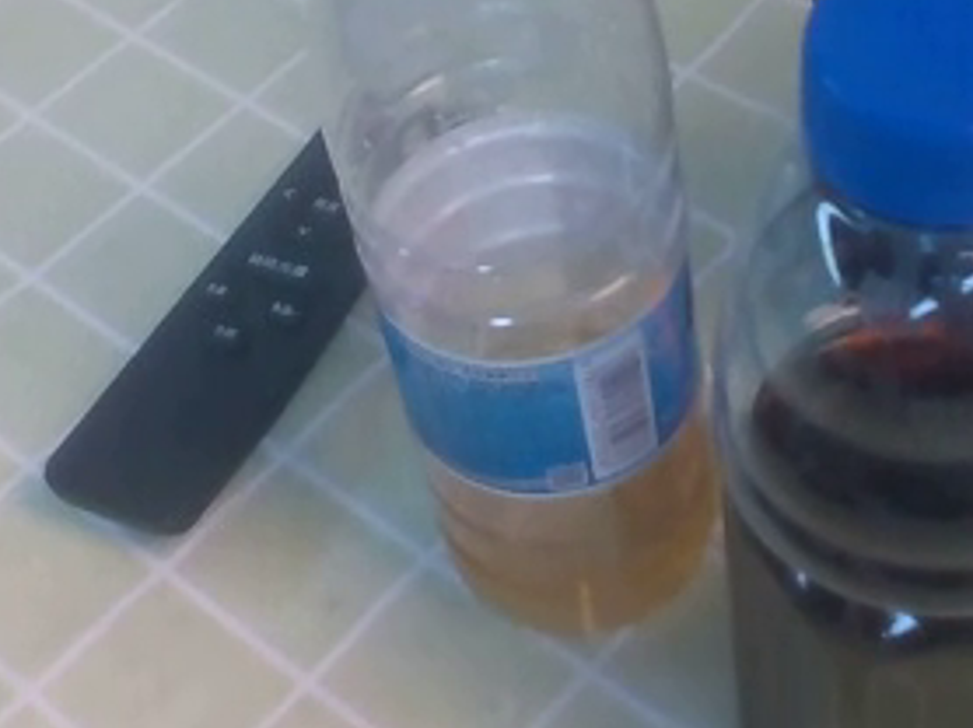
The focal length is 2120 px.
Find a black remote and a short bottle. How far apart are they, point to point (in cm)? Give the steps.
Black remote: pixel (211, 376), depth ~ 53.1 cm
Short bottle: pixel (502, 127), depth ~ 36.0 cm
Gap in the image plane ~ 9.8 cm
Depth gap = 53.1 - 36.0 = 17.1 cm
Straight-line distance = sqrt(gap in the image plane**2 + depth gap**2) = sqrt(9.8**2 + 17.1**2) = 19.7 cm
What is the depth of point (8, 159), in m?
0.60
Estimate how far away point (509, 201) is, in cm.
36.9
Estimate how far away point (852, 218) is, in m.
0.31
